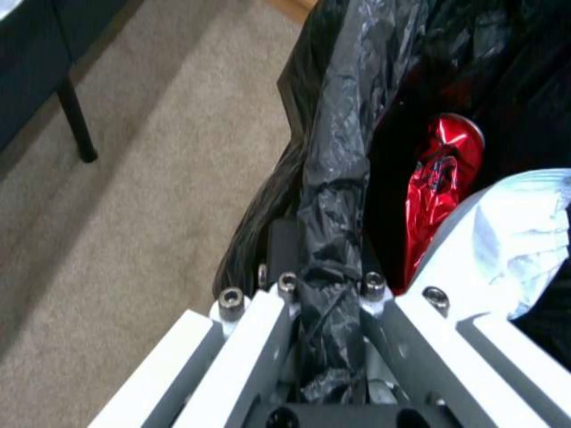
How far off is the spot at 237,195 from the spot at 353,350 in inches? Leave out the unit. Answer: 22.7
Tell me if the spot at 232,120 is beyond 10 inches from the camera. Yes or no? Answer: Yes
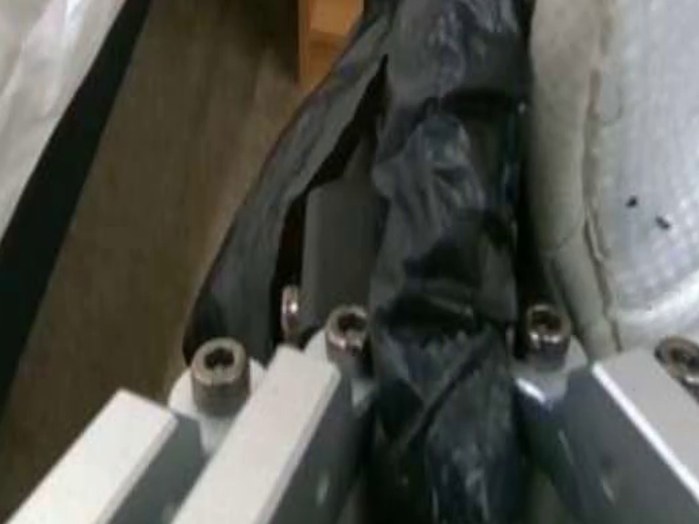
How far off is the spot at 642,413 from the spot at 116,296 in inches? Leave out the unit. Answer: 24.3
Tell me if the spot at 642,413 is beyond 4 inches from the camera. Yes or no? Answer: No
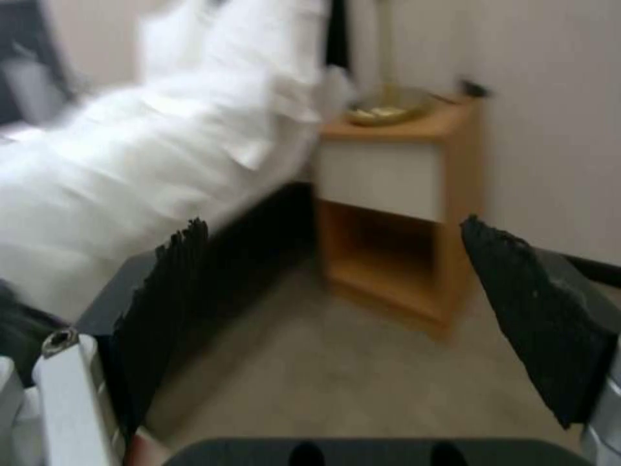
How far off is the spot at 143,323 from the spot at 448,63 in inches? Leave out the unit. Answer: 42.0
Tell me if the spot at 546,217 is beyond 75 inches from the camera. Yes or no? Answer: No
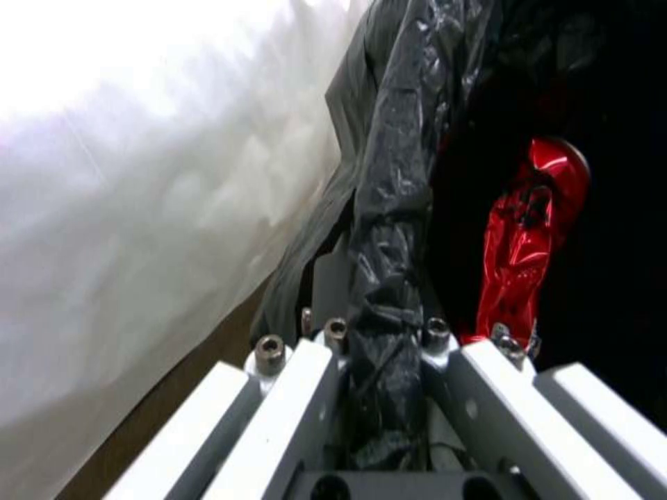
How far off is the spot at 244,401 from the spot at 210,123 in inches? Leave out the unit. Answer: 6.5
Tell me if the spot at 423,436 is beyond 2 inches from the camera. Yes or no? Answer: Yes
